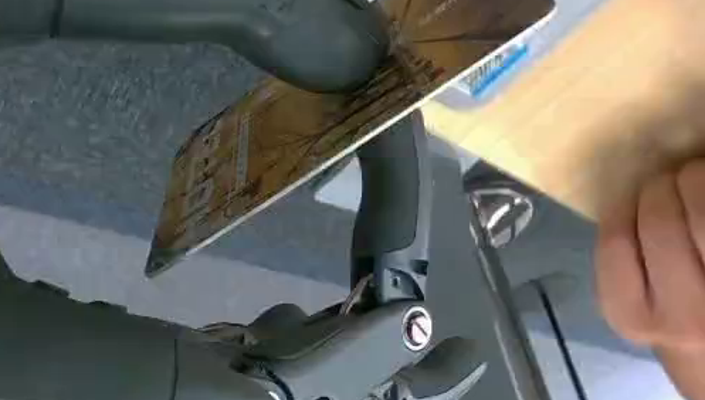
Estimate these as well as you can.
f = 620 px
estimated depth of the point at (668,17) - 0.22 meters.
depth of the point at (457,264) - 1.24 meters.
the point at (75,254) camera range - 1.54 meters.
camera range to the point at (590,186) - 0.29 meters.
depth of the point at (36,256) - 1.52 meters.
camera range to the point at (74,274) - 1.61 meters.
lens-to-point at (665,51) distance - 0.23 meters.
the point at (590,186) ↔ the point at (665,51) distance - 0.08 meters.
